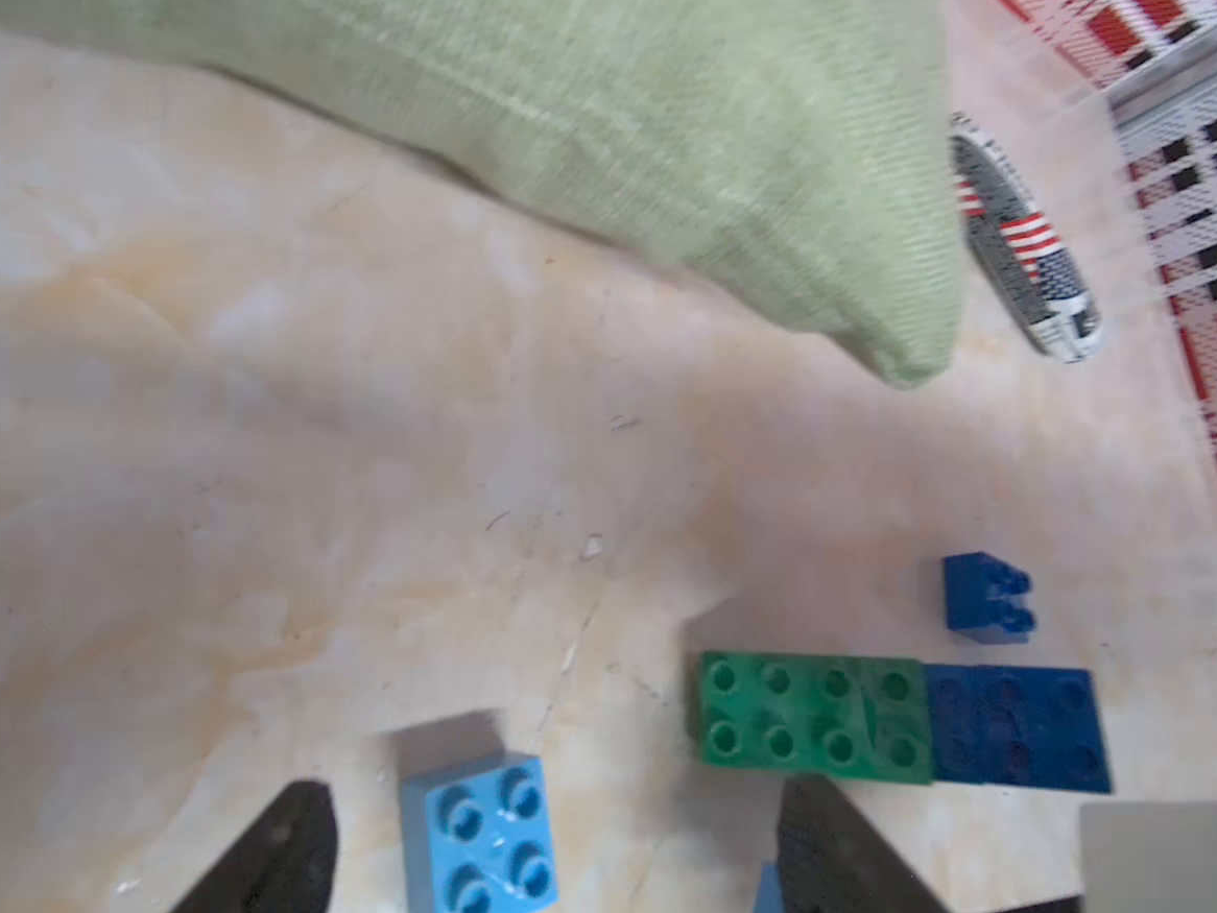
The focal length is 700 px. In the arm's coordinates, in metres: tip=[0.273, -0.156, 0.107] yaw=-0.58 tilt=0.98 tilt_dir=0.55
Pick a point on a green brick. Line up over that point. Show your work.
Green brick: pixel (790, 712)
Going straight down, the gripper lands at: (340, 770)
Error right in the picture ~ 0.121 m
Error up in the picture ~ 0.012 m
Picture right, in the arm's axes = (cos(yaw), sin(yaw)) = (cos(-0.58), sin(-0.58)) = (0.836, -0.548)
Picture up, in the arm's axes = (-sin(yaw), cos(yaw)) = (0.548, 0.836)
Move = error right * picture right + error up * picture up = 0.121 * (0.836, -0.548) + 0.012 * (0.548, 0.836) = (0.108, -0.056) m
Target = tip + move = (0.273, -0.156) + (0.108, -0.056) = (0.381, -0.212) m
Length of the move = sqrt(0.108**2 + (-0.056)**2) = 0.122 m
Lined up before the move (within 0.02 m)? 0.122 >= 0.02, so no
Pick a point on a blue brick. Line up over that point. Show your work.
Blue brick: pixel (477, 811)
Going straight down, the gripper lands at: (340, 770)
Error right in the picture ~ 0.026 m
Error up in the picture ~ -0.008 m
Picture right, in the arm's axes = (cos(yaw), sin(yaw)) = (cos(-0.58), sin(-0.58)) = (0.836, -0.548)
Picture up, in the arm's axes = (-sin(yaw), cos(yaw)) = (0.548, 0.836)
Move = error right * picture right + error up * picture up = 0.026 * (0.836, -0.548) + (-0.008) * (0.548, 0.836) = (0.017, -0.021) m
Target = tip + move = (0.273, -0.156) + (0.017, -0.021) = (0.290, -0.177) m
Length of the move = sqrt(0.017**2 + (-0.021)**2) = 0.027 m
Lined up before the move (within 0.02 m)? 0.027 >= 0.02, so no
